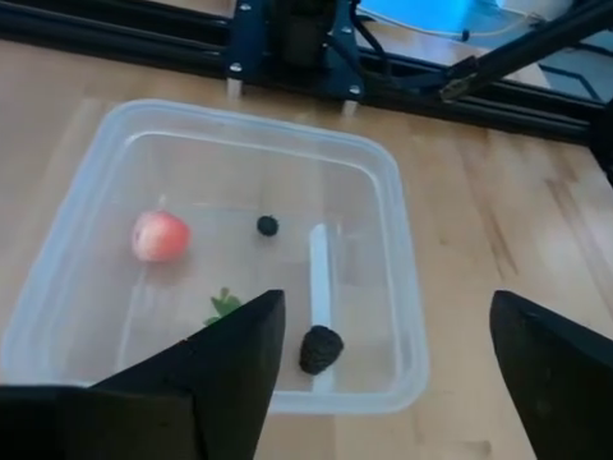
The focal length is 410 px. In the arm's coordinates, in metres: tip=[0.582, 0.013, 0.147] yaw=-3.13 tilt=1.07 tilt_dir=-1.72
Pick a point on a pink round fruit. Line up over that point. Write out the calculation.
Pink round fruit: pixel (160, 237)
Where the gripper would land: (320, 400)
Gap right in the picture ~ -0.088 m
Gap up in the picture ~ 0.092 m
Picture right, in the arm's axes = (cos(yaw), sin(yaw)) = (cos(-3.13), sin(-3.13)) = (-1.000, -0.012)
Picture up, in the arm's axes = (-sin(yaw), cos(yaw)) = (0.012, -1.000)
Move = gap right * picture right + gap up * picture up = -0.088 * (-1.000, -0.012) + 0.092 * (0.012, -1.000) = (0.089, -0.091) m
New position = tip + move = (0.582, 0.013) + (0.089, -0.091) = (0.671, -0.078) m
Distance to move = sqrt(0.089**2 + (-0.091)**2) = 0.127 m
Lined up before the move (within 0.02 m)? 0.127 >= 0.02, so no
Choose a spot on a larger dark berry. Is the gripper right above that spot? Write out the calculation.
Larger dark berry: pixel (322, 348)
Where the gripper would land: (320, 400)
Gap right in the picture ~ 0.008 m
Gap up in the picture ~ 0.041 m
Picture right, in the arm's axes = (cos(yaw), sin(yaw)) = (cos(-3.13), sin(-3.13)) = (-1.000, -0.012)
Picture up, in the arm's axes = (-sin(yaw), cos(yaw)) = (0.012, -1.000)
Move = gap right * picture right + gap up * picture up = 0.008 * (-1.000, -0.012) + 0.041 * (0.012, -1.000) = (-0.008, -0.041) m
New position = tip + move = (0.582, 0.013) + (-0.008, -0.041) = (0.574, -0.028) m
Distance to move = sqrt((-0.008)**2 + (-0.041)**2) = 0.042 m
Lined up (within 0.02 m)? 0.042 >= 0.02, so no
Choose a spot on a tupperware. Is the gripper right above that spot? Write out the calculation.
Tupperware: pixel (74, 288)
Where the gripper would land: (320, 400)
Gap right in the picture ~ -0.108 m
Gap up in the picture ~ 0.040 m
Picture right, in the arm's axes = (cos(yaw), sin(yaw)) = (cos(-3.13), sin(-3.13)) = (-1.000, -0.012)
Picture up, in the arm's axes = (-sin(yaw), cos(yaw)) = (0.012, -1.000)
Move = gap right * picture right + gap up * picture up = -0.108 * (-1.000, -0.012) + 0.040 * (0.012, -1.000) = (0.108, -0.039) m
New position = tip + move = (0.582, 0.013) + (0.108, -0.039) = (0.690, -0.026) m
Distance to move = sqrt(0.108**2 + (-0.039)**2) = 0.115 m
Lined up (within 0.02 m)? 0.115 >= 0.02, so no
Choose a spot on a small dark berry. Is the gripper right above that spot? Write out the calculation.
Small dark berry: pixel (267, 226)
Where the gripper would land: (320, 400)
Gap right in the picture ~ -0.030 m
Gap up in the picture ~ 0.125 m
Picture right, in the arm's axes = (cos(yaw), sin(yaw)) = (cos(-3.13), sin(-3.13)) = (-1.000, -0.012)
Picture up, in the arm's axes = (-sin(yaw), cos(yaw)) = (0.012, -1.000)
Move = gap right * picture right + gap up * picture up = -0.030 * (-1.000, -0.012) + 0.125 * (0.012, -1.000) = (0.032, -0.125) m
New position = tip + move = (0.582, 0.013) + (0.032, -0.125) = (0.614, -0.112) m
Distance to move = sqrt(0.032**2 + (-0.125)**2) = 0.129 m
Lined up (within 0.02 m)? 0.129 >= 0.02, so no
